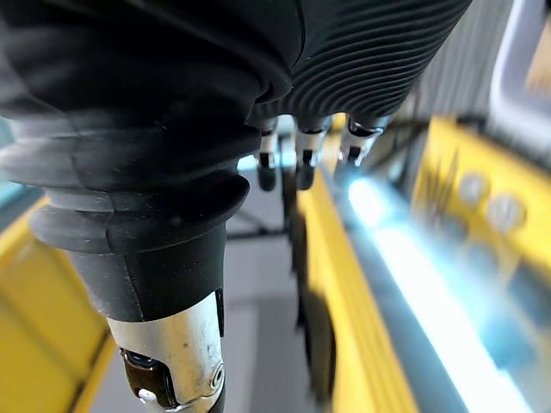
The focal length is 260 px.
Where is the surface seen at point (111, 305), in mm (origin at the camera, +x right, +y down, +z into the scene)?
(-48, 27, 79)

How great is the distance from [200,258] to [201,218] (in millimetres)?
20

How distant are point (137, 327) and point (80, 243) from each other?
0.123 feet

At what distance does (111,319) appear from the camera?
0.08 metres

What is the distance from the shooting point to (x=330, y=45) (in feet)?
0.23

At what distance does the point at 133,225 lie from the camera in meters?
0.06

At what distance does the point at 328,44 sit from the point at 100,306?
101 millimetres

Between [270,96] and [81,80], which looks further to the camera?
[270,96]

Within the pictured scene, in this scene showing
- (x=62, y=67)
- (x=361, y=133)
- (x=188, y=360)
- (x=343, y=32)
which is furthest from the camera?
(x=361, y=133)

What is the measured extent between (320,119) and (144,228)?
0.293ft

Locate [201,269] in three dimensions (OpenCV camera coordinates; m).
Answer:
(-0.022, 0.018, 0.086)

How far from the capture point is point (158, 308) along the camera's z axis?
0.274 feet

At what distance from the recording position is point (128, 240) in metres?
0.06

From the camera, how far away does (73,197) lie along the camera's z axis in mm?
59

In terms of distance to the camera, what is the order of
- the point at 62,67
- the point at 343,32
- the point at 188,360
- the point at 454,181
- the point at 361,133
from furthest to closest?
the point at 454,181 > the point at 361,133 > the point at 188,360 > the point at 343,32 > the point at 62,67

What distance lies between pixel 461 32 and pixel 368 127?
4.171 ft

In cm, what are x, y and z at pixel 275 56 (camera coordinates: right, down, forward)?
(0.2, -3.7, 6.1)

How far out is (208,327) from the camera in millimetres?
100

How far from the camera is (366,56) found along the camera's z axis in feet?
0.25

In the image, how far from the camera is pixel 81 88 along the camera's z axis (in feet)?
0.15

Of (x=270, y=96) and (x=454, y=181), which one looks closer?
(x=270, y=96)

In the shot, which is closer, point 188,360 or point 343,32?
point 343,32
